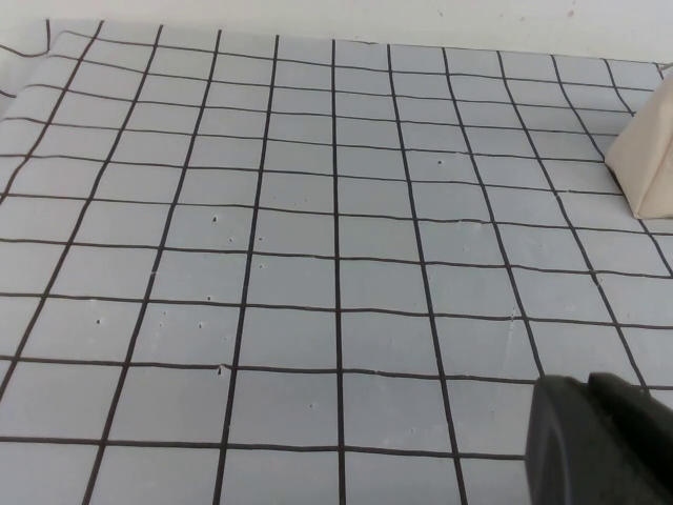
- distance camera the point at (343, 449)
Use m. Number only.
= 0.265
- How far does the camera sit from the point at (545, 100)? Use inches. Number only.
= 20.6
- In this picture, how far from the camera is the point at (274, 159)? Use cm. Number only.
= 41.9
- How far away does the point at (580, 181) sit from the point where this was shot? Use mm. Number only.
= 438
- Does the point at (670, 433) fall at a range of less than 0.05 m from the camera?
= no
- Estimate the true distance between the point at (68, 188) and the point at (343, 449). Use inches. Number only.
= 8.8
